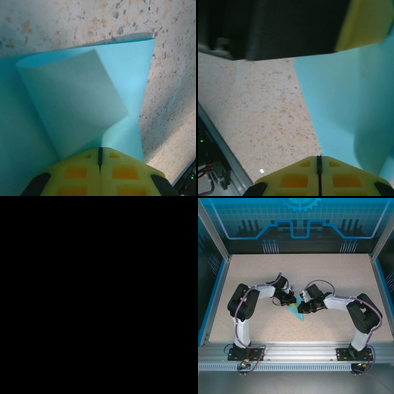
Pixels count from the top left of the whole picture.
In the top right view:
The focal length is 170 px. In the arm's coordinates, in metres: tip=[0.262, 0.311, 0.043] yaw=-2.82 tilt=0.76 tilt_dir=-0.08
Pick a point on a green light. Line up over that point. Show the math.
Green light: pixel (201, 140)
Going straight down, the gripper lands at: (352, 144)
Gap right in the image ≈ -0.355 m
Gap up in the image ≈ -0.090 m, ignoring height (the point only appears above the landing spot because of the viewpoint)
Image right, in the arm's axes = (cos(yaw), sin(yaw)) = (cos(-2.82), sin(-2.82)) = (-0.949, -0.316)
Image up, in the arm's axes = (-sin(yaw), cos(yaw)) = (0.316, -0.949)
Move = gap right * image right + gap up * image up = -0.355 * (-0.949, -0.316) + (-0.090) * (0.316, -0.949) = (0.308, 0.198) m
Goal = tip + move = (0.262, 0.311) + (0.308, 0.198) = (0.570, 0.509) m
Distance to move = sqrt(0.308^2 + 0.198^2) = 0.366 m
Lined up before moving (within 0.02 m)? 0.366 >= 0.02, so no
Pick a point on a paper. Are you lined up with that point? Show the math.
Paper: pixel (350, 106)
Going straight down, the gripper lands at: (352, 144)
Gap right in the image ≈ -0.001 m
Gap up in the image ≈ 0.028 m
Image right, in the arm's axes = (cos(yaw), sin(yaw)) = (cos(-2.82), sin(-2.82)) = (-0.949, -0.316)
Image up, in the arm's axes = (-sin(yaw), cos(yaw)) = (0.316, -0.949)
Move = gap right * image right + gap up * image up = -0.001 * (-0.949, -0.316) + 0.028 * (0.316, -0.949) = (0.010, -0.026) m
Goal = tip + move = (0.262, 0.311) + (0.010, -0.026) = (0.272, 0.285) m
Distance to move = sqrt(0.010^2 + (-0.026)^2) = 0.028 m
Lined up (within 0.02 m)? 0.028 >= 0.02, so no
